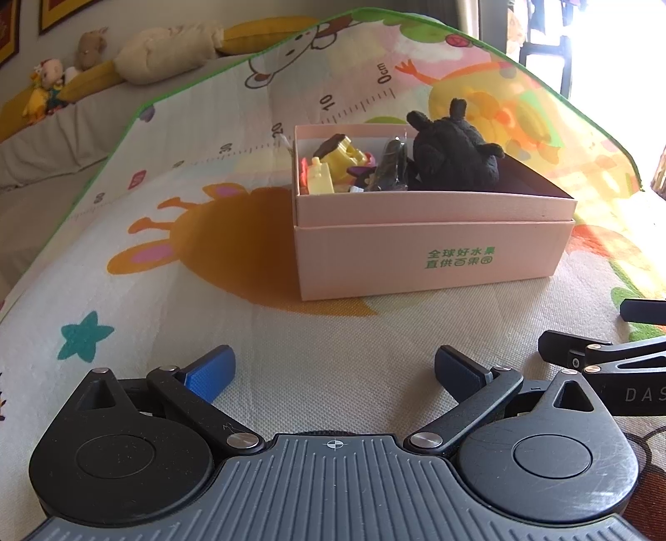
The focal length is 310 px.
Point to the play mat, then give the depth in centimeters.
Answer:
(167, 258), 22.6 centimeters

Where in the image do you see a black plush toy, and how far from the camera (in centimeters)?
[453, 154], 22.1 centimeters

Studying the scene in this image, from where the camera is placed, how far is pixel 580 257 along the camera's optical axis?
229 mm

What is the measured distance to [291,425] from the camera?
12.7 cm

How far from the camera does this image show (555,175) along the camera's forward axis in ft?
1.105

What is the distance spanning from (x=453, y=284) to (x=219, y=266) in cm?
16.4

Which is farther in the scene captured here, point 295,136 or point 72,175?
point 72,175

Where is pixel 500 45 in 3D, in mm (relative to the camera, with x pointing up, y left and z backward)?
(835, -612, -782)

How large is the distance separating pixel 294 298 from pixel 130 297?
0.121 meters

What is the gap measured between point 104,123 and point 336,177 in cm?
114.2

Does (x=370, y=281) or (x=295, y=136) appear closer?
(x=370, y=281)

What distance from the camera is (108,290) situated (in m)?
0.194

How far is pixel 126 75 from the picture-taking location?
0.726m

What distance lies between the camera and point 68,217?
1.578 feet

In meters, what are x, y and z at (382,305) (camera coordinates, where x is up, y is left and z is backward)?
(-0.018, -0.031, -0.187)

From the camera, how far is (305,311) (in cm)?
18.4

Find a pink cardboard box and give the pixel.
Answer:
(432, 258)

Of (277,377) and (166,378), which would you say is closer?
(166,378)

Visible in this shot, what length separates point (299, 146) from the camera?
12.08 inches
